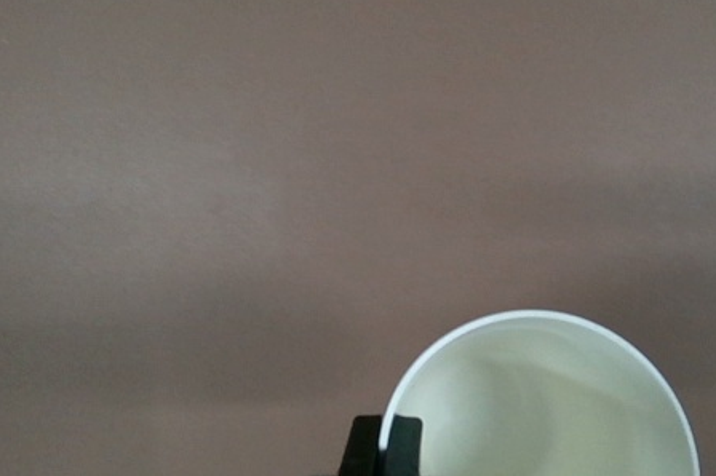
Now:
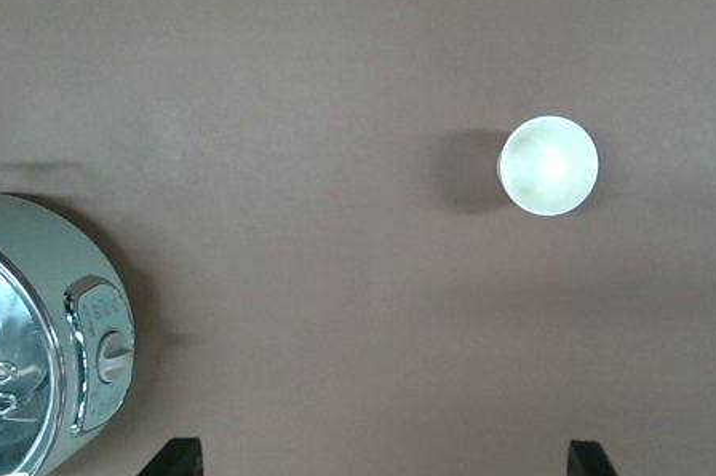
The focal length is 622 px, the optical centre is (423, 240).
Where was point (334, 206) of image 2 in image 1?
[96, 349]
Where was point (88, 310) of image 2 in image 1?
out of view
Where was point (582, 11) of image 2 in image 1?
[468, 54]
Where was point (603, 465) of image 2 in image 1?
on the gripper
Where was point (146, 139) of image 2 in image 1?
out of view
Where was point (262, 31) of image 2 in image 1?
out of view
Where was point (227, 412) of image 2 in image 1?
out of view
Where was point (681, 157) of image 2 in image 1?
[625, 271]
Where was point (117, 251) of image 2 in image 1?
out of view
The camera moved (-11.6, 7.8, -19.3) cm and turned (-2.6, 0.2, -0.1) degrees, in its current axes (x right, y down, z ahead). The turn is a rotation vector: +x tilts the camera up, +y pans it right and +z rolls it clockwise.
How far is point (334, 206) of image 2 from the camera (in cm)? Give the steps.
In image 1: (96, 349)
Lens distortion: small
Corrected for the turn = (96, 349) rotated by (2.6, -0.2, 0.1) degrees = (95, 320)
Disparity in x = 95 - 334 = -239 px
Pixels from centre = 95 - 423 = -328 px
Depth = (focal length * move right - pixels from centre * move ahead) / disparity = (622 * (-11.6) - (-328) * (-19.3)) / (-239) = (-7215.2 - 6330.4) / (-239) = -13545.6 / (-239) = 56.7 cm
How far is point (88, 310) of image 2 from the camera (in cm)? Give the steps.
In image 1: out of view, so can't triangulate
Depth by eye: about 47.3 cm
